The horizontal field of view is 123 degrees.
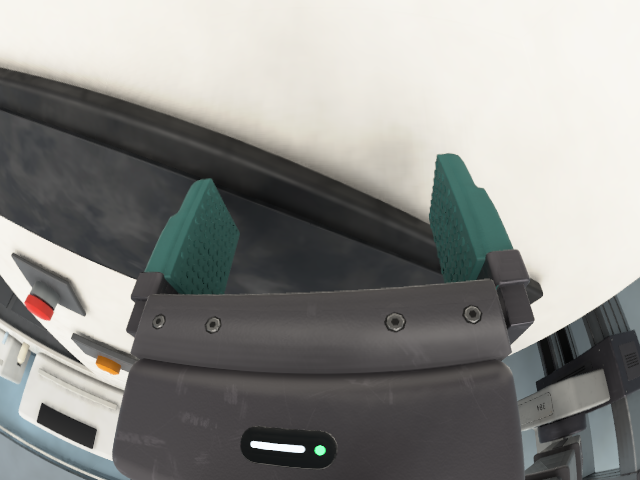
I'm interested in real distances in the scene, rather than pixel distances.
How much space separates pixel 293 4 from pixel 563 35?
0.132 meters

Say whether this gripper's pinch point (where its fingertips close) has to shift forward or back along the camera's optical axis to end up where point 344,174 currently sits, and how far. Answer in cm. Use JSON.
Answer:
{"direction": "forward", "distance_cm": 3.8}

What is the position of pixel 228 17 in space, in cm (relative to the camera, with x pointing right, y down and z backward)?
(-4.1, -10.0, -10.3)

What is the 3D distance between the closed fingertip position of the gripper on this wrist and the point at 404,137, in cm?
5.7

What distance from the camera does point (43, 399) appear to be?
98.0 centimetres

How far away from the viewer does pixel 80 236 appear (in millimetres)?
191

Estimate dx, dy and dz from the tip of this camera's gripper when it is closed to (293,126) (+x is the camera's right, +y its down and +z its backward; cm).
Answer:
(-1.6, -4.0, -1.6)

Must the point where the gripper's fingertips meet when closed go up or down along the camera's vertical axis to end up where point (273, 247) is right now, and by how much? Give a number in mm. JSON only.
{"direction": "down", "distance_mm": 24}

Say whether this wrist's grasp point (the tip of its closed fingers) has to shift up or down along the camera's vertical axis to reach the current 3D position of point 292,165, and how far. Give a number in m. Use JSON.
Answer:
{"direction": "up", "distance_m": 0.021}

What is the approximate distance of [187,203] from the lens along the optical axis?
113 millimetres

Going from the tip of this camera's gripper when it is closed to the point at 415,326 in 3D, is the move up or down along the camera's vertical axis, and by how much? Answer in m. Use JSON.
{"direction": "down", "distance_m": 0.038}

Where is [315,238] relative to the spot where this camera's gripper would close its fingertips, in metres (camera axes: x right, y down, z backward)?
(-0.005, 0.018, -0.045)

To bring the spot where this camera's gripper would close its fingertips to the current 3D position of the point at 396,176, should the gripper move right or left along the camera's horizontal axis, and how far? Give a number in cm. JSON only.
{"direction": "right", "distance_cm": 4.2}

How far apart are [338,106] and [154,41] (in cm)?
10.1

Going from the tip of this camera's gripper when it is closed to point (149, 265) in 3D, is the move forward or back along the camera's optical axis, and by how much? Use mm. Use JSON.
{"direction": "back", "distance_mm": 36}

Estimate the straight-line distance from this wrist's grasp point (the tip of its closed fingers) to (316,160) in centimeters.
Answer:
4.1

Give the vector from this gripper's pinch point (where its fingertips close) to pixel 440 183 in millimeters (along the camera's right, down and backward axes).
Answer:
(44, -3, 24)

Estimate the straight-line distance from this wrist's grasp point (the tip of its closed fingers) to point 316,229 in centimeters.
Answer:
4.1

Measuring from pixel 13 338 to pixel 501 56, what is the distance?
2438 millimetres

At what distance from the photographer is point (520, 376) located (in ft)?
3.384
